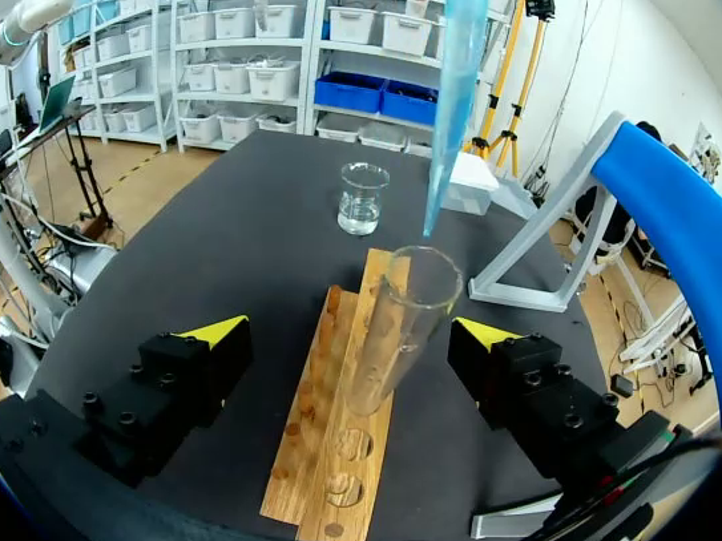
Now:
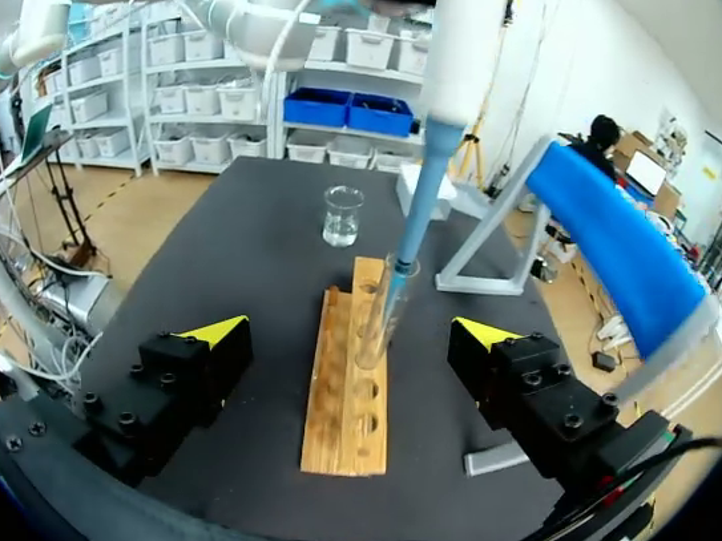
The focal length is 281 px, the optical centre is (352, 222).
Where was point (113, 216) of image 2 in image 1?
[134, 190]
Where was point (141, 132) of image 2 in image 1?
[168, 108]
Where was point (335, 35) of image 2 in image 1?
[371, 18]
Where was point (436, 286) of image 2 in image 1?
[470, 294]
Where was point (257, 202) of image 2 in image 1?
[266, 178]
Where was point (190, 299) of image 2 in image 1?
[169, 283]
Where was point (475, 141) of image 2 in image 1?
[512, 138]
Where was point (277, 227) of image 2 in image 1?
[284, 208]
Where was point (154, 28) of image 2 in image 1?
[185, 6]
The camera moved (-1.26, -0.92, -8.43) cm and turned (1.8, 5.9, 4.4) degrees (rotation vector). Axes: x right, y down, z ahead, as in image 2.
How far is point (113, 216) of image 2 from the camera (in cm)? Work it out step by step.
In image 1: (134, 190)
Lens distortion: too large to triangulate
Estimated depth ≈ 153.3 cm
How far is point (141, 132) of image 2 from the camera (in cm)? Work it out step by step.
In image 1: (168, 108)
Lens distortion: too large to triangulate
Estimated depth ≈ 196.6 cm
